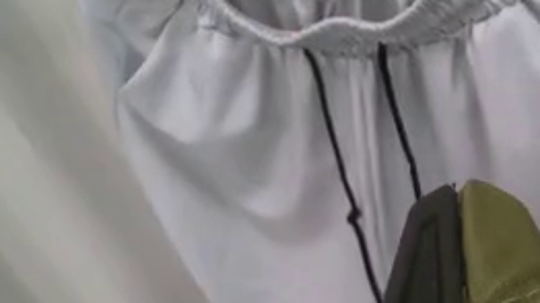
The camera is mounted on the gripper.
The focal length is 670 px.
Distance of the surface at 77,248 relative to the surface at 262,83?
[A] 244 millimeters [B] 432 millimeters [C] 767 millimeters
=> [C] 767 millimeters
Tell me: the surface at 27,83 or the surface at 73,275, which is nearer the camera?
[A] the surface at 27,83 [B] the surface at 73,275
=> [A] the surface at 27,83
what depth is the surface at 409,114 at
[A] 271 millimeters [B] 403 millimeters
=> [B] 403 millimeters
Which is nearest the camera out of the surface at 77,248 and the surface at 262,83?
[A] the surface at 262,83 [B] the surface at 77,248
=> [A] the surface at 262,83
